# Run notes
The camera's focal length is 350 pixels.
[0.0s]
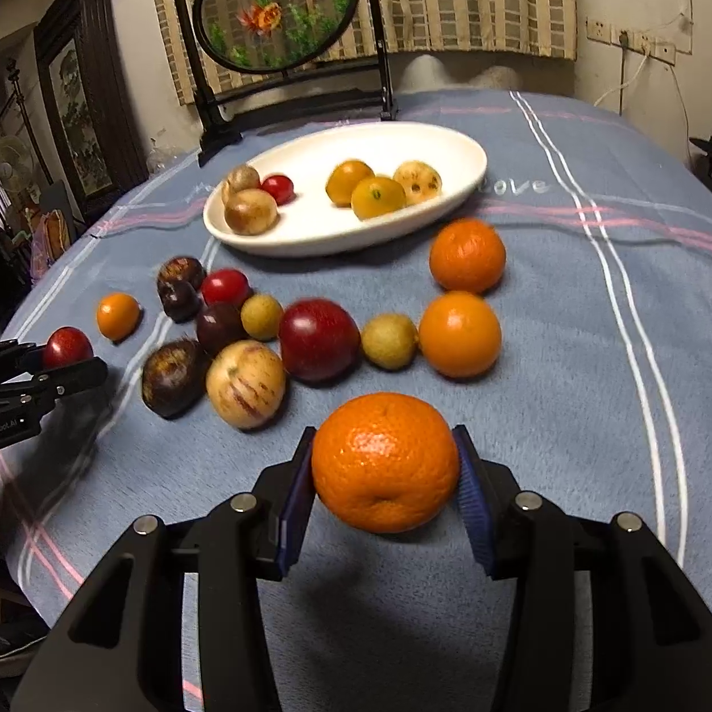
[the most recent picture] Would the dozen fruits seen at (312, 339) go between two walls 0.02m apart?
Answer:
no
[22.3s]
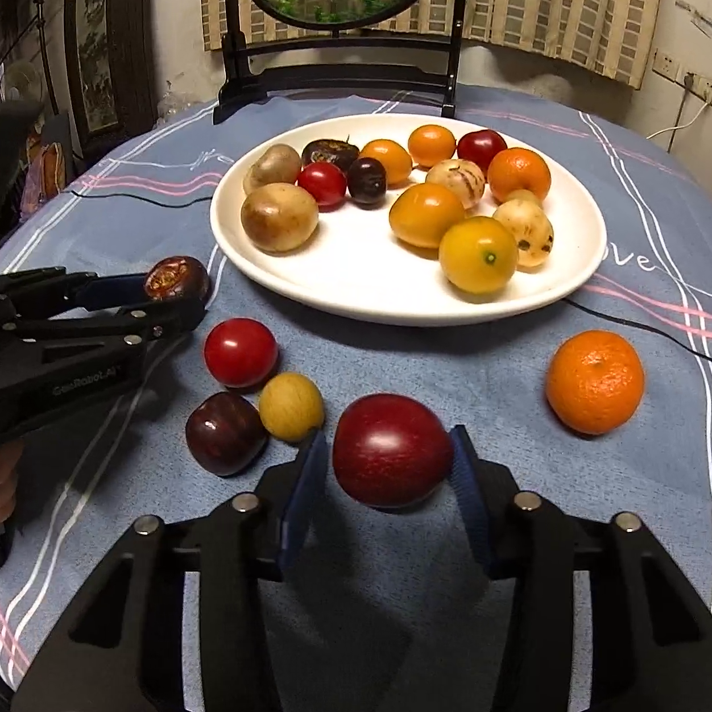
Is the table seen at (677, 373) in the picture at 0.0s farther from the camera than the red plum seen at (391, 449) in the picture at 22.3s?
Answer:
yes
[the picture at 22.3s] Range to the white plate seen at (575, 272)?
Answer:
around 0.16m
